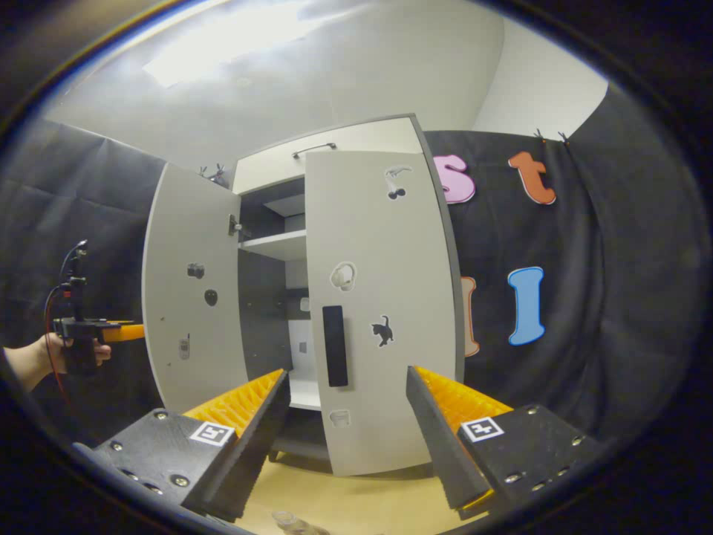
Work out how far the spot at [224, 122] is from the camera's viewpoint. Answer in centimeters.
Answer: The depth is 170.2 cm.
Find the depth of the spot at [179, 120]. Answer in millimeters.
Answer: 1409 mm, roughly.
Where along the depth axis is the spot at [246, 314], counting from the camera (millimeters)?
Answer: Roughly 564 mm from the viewpoint.
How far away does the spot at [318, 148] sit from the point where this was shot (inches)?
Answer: Depth: 21.6 in.
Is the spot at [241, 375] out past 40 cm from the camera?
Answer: Yes
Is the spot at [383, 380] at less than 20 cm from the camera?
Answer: No
